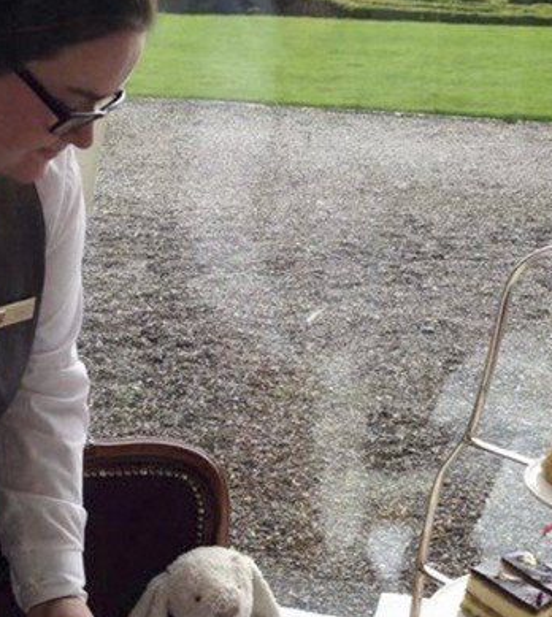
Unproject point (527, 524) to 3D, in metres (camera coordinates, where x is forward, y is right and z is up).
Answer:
(2.06, 0.38, -0.33)

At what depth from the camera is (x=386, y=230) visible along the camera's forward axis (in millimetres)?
2037

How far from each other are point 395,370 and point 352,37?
1.64 feet

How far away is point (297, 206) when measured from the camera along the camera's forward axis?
2059 mm

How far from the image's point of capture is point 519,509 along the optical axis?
2.06m

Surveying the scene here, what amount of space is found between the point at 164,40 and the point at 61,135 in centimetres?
77

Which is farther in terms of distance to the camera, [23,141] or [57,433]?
[57,433]

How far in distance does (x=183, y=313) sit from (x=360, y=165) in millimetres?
370

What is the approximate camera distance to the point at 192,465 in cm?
175

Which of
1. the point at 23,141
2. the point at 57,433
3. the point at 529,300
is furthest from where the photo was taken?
the point at 529,300

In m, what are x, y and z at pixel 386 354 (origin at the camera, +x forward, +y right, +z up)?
(2.07, 0.17, -0.07)

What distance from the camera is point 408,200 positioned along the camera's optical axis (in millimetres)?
2013

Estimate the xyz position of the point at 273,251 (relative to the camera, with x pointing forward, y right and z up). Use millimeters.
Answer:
(2085, -4, 87)

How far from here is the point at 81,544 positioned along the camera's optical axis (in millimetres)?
1630

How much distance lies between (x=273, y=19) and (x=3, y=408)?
0.74 metres

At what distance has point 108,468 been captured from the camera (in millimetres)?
1736

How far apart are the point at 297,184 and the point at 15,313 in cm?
67

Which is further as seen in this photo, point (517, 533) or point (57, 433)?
point (517, 533)

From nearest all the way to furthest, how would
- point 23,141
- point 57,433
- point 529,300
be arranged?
point 23,141 → point 57,433 → point 529,300

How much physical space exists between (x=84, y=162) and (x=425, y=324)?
23.1 inches

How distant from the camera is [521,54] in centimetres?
190

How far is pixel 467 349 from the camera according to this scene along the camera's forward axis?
204 centimetres

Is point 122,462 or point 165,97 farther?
point 165,97
